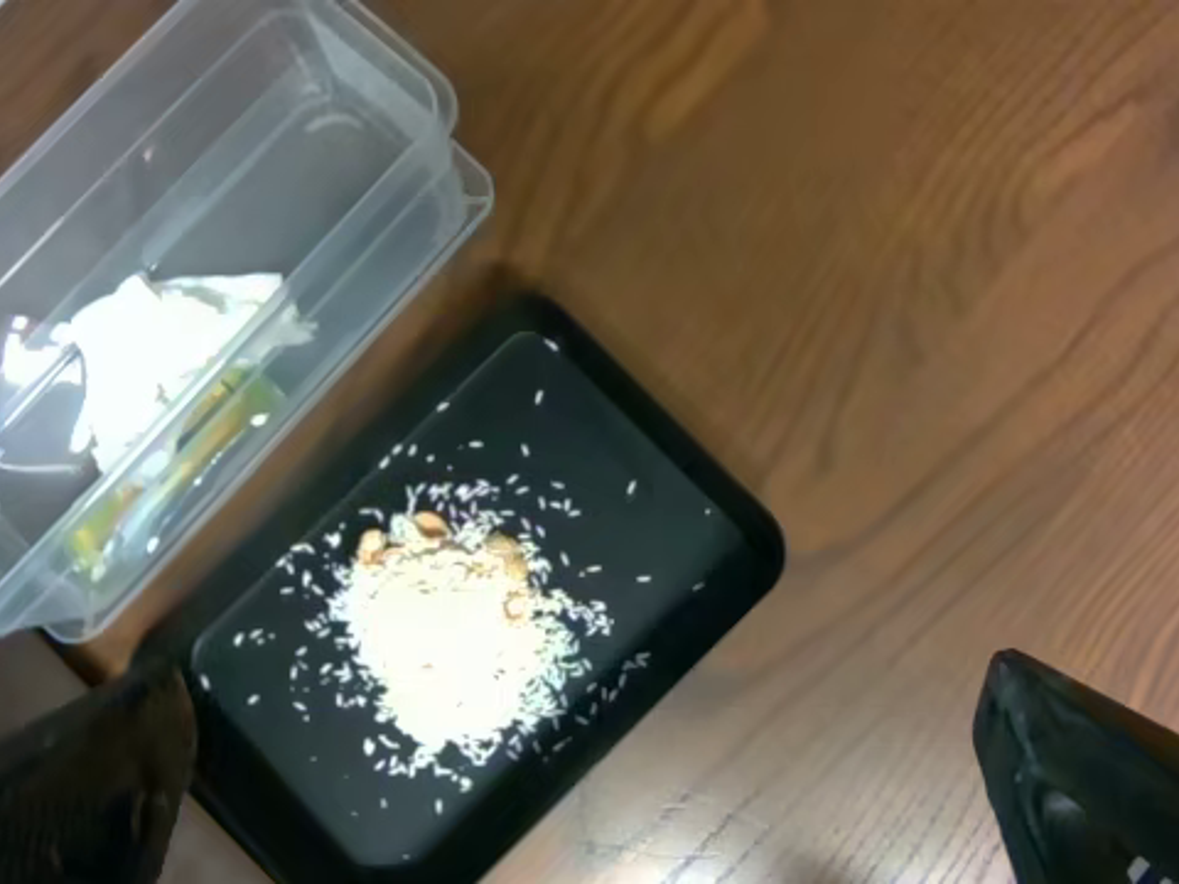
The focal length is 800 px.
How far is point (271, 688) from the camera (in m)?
0.40
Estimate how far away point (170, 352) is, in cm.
40.2
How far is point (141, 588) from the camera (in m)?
0.41
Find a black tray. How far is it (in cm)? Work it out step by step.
Location: (551, 418)
Endpoints: (235, 837), (663, 410)
Apparent span = sqrt((663 - 235)^2 + (837 - 410)^2) = 605 px
True span: about 30.0 cm
Distance = focal length * true span / apparent span = 800 * 30.0 / 605 = 39.7 cm
